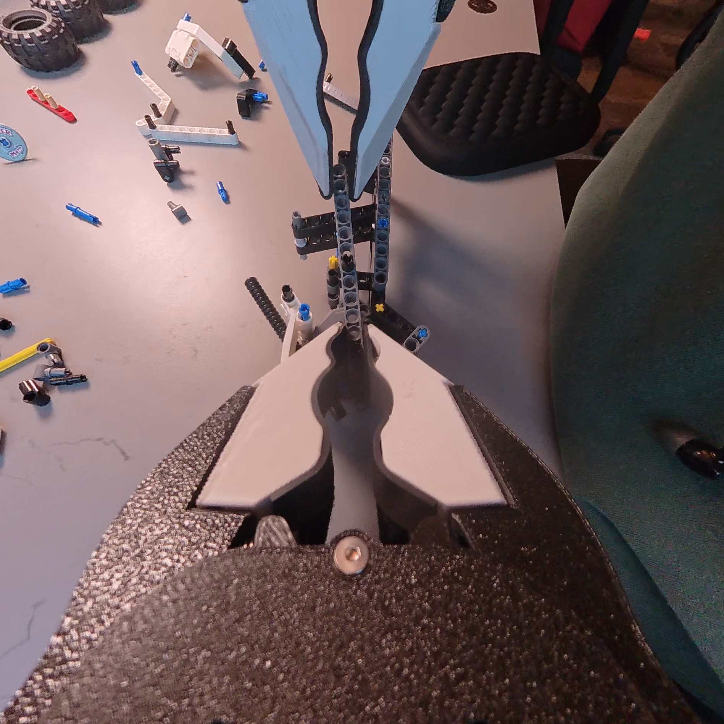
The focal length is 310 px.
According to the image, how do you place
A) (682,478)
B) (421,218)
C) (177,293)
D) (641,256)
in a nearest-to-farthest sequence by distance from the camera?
(682,478), (641,256), (177,293), (421,218)

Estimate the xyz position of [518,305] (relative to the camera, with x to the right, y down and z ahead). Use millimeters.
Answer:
(110, -40, 216)

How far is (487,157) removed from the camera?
251mm

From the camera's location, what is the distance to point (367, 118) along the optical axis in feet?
0.38

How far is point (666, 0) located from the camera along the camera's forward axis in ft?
6.40

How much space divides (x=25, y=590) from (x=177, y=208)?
0.23 meters

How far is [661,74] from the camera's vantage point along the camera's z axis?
1.62 m

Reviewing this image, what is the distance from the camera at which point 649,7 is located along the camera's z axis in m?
1.90

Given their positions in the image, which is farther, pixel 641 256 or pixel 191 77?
pixel 191 77

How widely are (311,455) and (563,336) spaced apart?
176mm

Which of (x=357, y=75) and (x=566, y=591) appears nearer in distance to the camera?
(x=566, y=591)

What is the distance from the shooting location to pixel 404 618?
0.04 m

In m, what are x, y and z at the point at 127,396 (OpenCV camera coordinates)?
(-0.136, 0.020, 0.178)

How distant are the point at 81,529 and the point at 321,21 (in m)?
0.51

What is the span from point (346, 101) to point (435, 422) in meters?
0.32

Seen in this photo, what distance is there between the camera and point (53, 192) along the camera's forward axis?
0.757 ft

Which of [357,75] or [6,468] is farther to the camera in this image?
[357,75]

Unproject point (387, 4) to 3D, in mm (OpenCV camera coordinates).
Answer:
(8, -112, 96)

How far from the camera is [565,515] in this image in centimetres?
6.3

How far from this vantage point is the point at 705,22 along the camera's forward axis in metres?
0.94

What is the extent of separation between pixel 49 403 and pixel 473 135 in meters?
0.35

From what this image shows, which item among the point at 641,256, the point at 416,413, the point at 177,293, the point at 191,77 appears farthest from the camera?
the point at 191,77

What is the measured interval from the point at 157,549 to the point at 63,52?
1.471 feet
